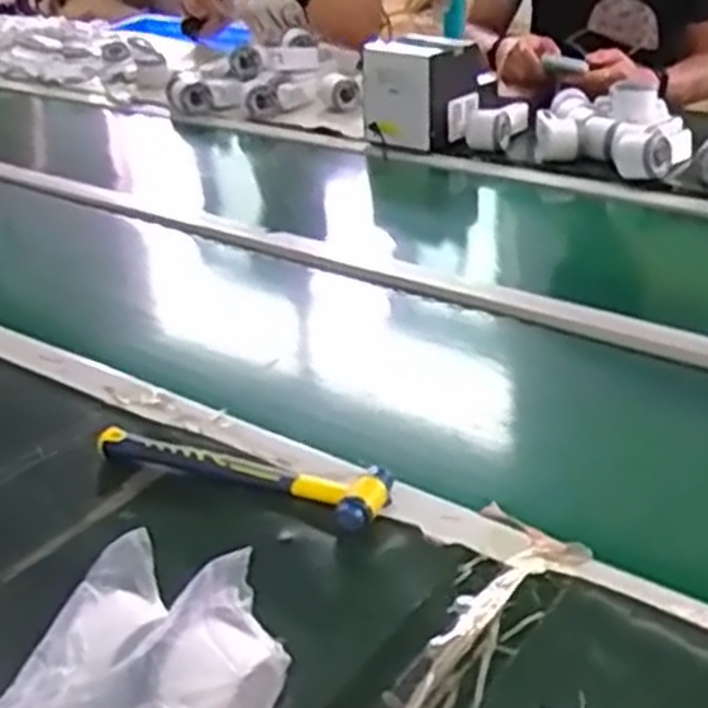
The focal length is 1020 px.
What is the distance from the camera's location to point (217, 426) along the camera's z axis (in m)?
0.87

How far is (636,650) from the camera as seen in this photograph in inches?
23.32

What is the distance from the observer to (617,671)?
0.59 metres

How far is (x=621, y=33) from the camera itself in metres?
1.78

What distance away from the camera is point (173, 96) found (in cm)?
170.0

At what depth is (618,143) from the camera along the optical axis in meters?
1.30

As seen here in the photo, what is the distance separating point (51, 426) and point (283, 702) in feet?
1.25

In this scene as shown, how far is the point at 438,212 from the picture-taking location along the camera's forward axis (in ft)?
5.10

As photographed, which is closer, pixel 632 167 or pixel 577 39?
pixel 632 167

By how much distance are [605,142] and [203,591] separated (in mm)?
1001

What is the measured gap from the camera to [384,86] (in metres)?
1.45

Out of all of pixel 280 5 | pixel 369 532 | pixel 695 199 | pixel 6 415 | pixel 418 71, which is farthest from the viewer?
pixel 280 5

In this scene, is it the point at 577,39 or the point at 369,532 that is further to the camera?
the point at 577,39

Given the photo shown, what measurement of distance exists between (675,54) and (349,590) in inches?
56.52

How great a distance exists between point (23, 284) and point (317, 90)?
587 mm

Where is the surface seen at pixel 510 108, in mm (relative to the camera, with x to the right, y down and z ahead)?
(237, -372, 1530)

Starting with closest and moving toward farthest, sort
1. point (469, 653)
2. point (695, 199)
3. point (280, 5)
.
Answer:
point (469, 653), point (695, 199), point (280, 5)

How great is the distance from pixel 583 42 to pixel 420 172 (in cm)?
56.1

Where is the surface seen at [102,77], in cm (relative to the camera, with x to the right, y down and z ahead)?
(-46.4, -51.1, 188.0)

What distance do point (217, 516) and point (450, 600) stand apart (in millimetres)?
184

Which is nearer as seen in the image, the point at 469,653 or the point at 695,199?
the point at 469,653

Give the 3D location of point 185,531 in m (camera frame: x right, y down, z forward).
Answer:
(-0.120, 0.126, 0.736)

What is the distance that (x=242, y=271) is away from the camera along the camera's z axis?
269.8 centimetres
